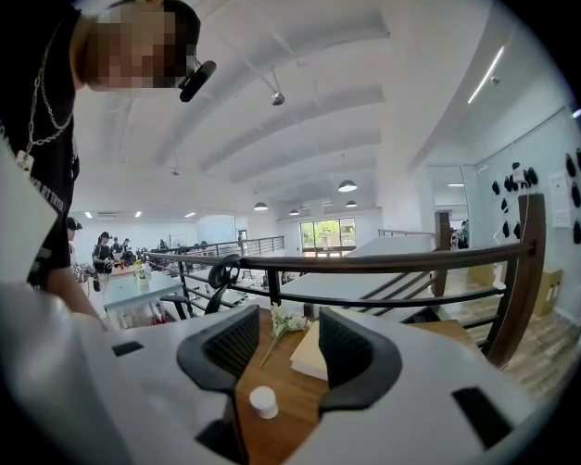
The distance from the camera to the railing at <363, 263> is 0.6 meters.
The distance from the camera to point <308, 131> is 3.0 meters.
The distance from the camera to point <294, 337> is 0.5 meters.
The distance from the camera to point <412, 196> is 2.3 meters.
